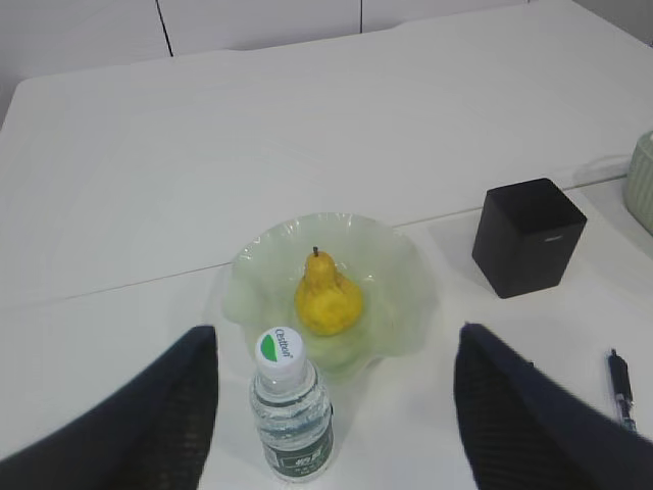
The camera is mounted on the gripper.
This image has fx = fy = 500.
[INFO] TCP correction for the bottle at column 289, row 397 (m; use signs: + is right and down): [-0.029, 0.156]
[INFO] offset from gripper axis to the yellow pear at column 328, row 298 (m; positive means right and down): [-0.003, 0.173]
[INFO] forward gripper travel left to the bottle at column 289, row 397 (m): 0.174
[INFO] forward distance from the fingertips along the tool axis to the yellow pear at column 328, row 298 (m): 0.340
